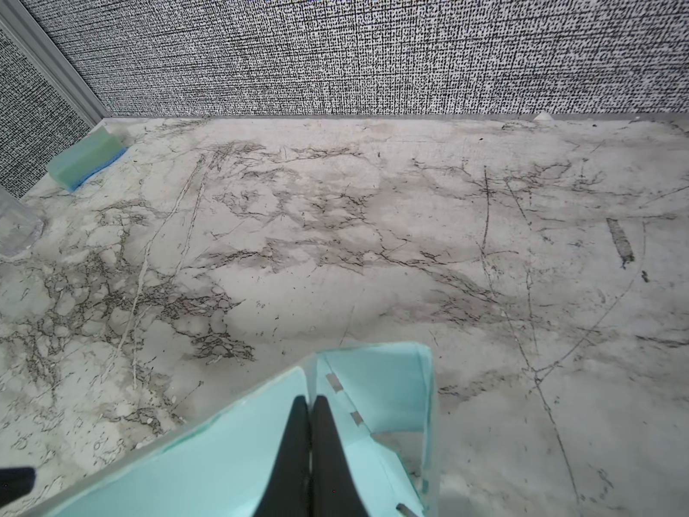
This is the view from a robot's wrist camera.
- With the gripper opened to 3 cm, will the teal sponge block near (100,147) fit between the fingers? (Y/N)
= N
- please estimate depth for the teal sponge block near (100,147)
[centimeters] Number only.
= 47.7
